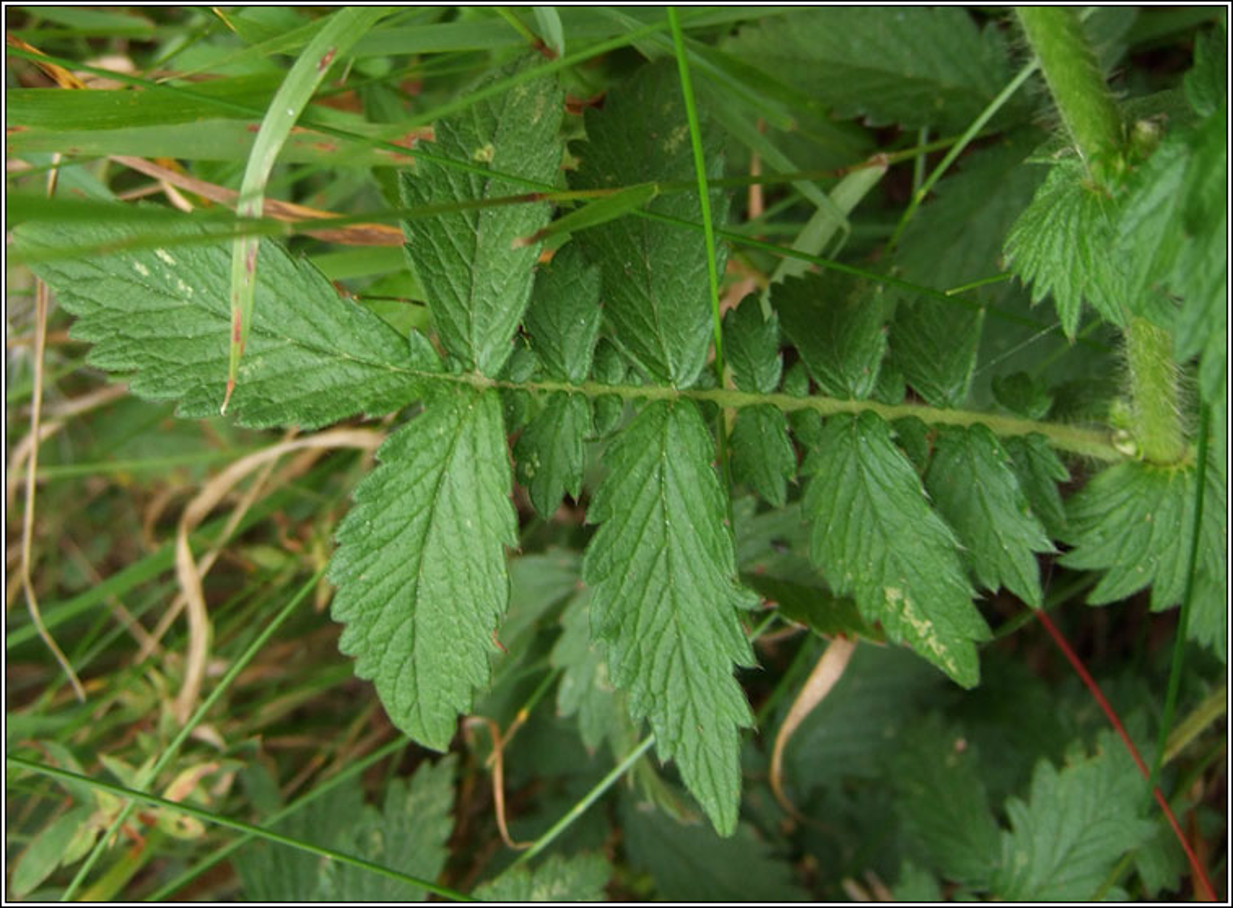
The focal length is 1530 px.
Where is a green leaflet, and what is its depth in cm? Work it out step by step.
Location: (674, 599)
Opposite edges: (644, 407), (723, 833)
Span in the image = √((723 - 644)² + (833 - 407)²) = 433 px
Actual span ≈ 4.9 cm
Depth = focal length × actual span / span in the image = 1530 × 4.9 / 433 = 17.3 cm
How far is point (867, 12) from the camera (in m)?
0.228
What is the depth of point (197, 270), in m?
0.176
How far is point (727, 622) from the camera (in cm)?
17.0
